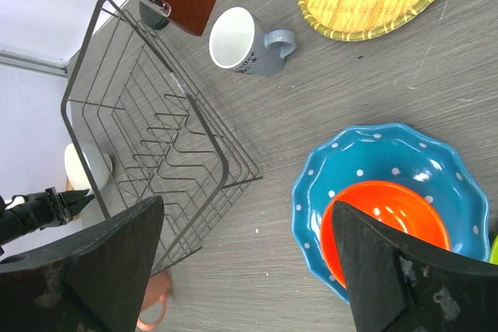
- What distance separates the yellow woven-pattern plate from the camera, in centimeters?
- In camera coordinates, the yellow woven-pattern plate has a depth of 33.7 cm.
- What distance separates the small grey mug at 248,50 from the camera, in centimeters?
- In camera coordinates, the small grey mug at 248,50 has a depth of 33.1 cm.
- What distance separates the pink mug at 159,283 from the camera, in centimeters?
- In camera coordinates, the pink mug at 159,283 has a depth of 55.0 cm.
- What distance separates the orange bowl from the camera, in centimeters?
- In camera coordinates, the orange bowl has a depth of 28.5 cm.
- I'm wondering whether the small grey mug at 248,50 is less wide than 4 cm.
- no
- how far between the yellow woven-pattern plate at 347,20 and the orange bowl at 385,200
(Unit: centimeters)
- The Euclidean distance from the yellow woven-pattern plate at 347,20 to the orange bowl at 385,200 measures 20.3 cm.
